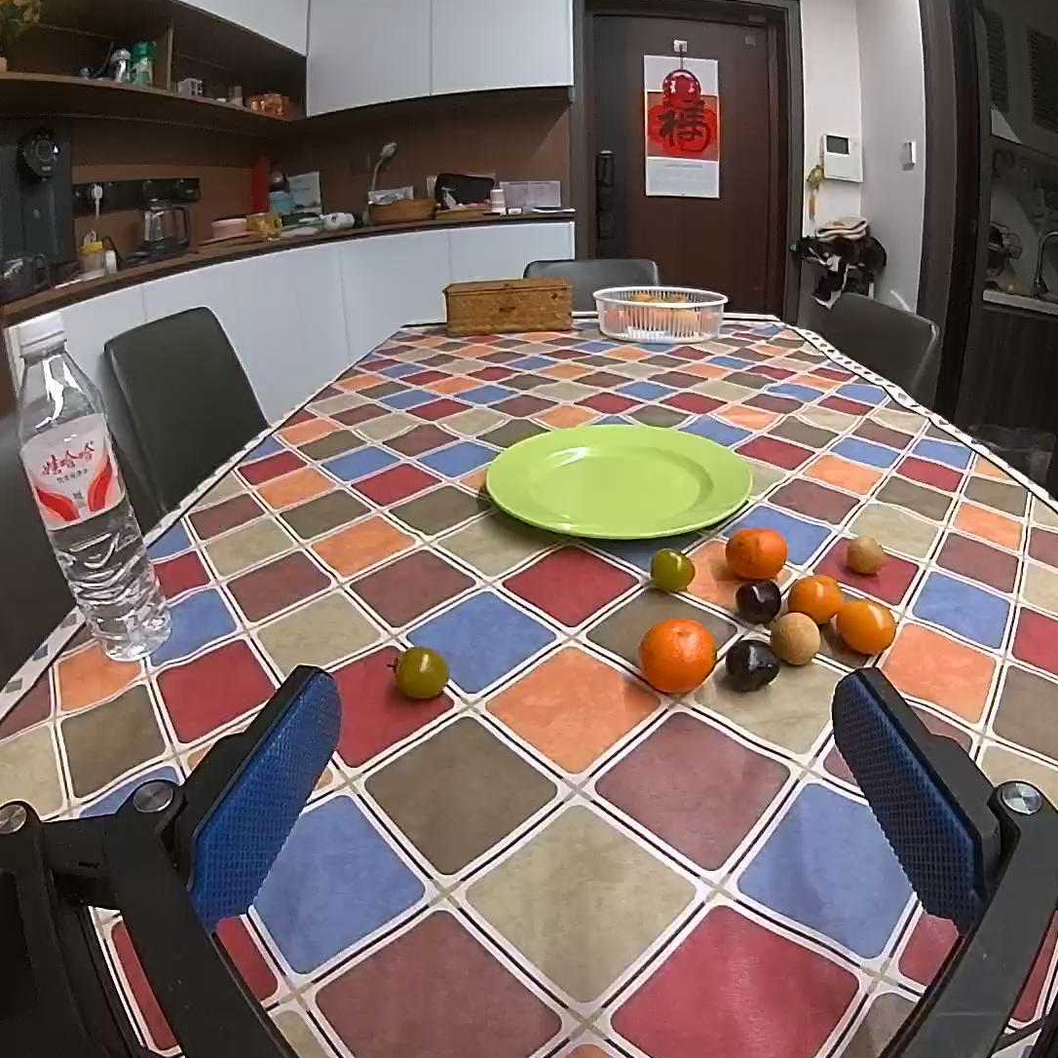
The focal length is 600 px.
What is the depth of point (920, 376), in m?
0.786
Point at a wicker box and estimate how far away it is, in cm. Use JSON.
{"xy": [487, 303], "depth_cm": 113.8}
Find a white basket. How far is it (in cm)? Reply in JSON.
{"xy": [661, 316], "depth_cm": 103.5}
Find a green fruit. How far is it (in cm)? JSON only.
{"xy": [417, 667], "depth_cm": 29.0}
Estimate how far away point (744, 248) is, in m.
2.497
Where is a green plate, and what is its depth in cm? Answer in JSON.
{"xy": [595, 478], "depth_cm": 52.6}
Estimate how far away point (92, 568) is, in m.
0.266
